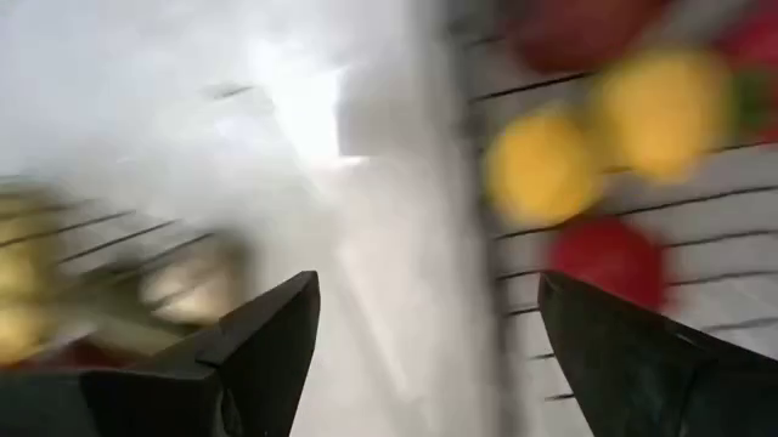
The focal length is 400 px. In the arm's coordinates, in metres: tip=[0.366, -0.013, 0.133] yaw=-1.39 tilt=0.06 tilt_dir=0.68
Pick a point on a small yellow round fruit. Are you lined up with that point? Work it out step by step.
Small yellow round fruit: pixel (663, 105)
Spot straight below the gripper: (417, 188)
Error right in the image ≈ 0.109 m
Error up in the image ≈ 0.050 m
Image right, in the arm's axes = (cos(yaw), sin(yaw)) = (cos(-1.39), sin(-1.39)) = (0.180, -0.984)
Image up, in the arm's axes = (-sin(yaw), cos(yaw)) = (0.984, 0.180)
Move = error right × image right + error up × image up = 0.109 × (0.180, -0.984) + 0.050 × (0.984, 0.180) = (0.069, -0.098) m
Goal = tip + move = (0.366, -0.013) + (0.069, -0.098) = (0.435, -0.111) m
Length of the move = √(0.069² + (-0.098)²) = 0.120 m
Lined up (within 0.02 m)? 0.120 ≥ 0.02, so no
